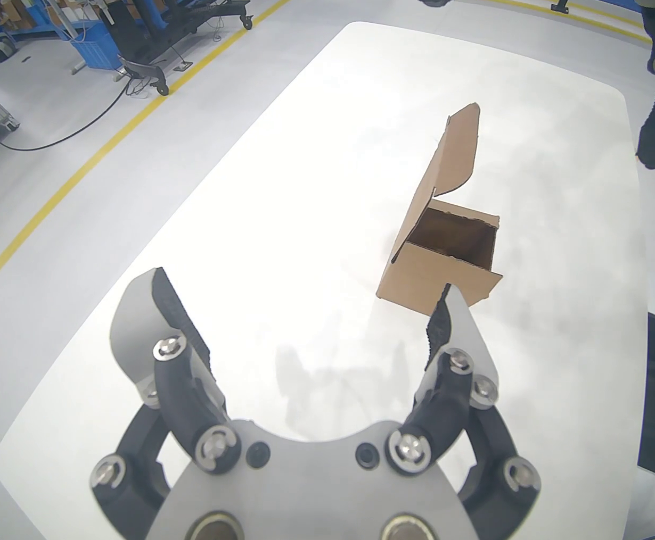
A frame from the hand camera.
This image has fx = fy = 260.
Q1. Report the depth value at the carton at (444, 244).
A1. 25.1 cm

Q2. For pixel (537, 28) and the tabletop at (310, 150), which is farther from the camera?
A2. Pixel (537, 28)

Q3. Let me know whether pixel (566, 230) is farther from the camera than 14 cm.
A3. Yes

Q4. Quick one: depth of pixel (215, 0)?
A4. 224.0 cm

Q5. Checking: how far is pixel (343, 24) from my camera right now?
A5. 192.1 cm

Q6. Camera-to-pixel (74, 428) range?
A6. 22.4 cm

Q7. is the camera less than 50 cm away from pixel (255, 405)
A7. Yes

Q8. Let me know the depth of pixel (447, 274).
A8. 20.0 cm

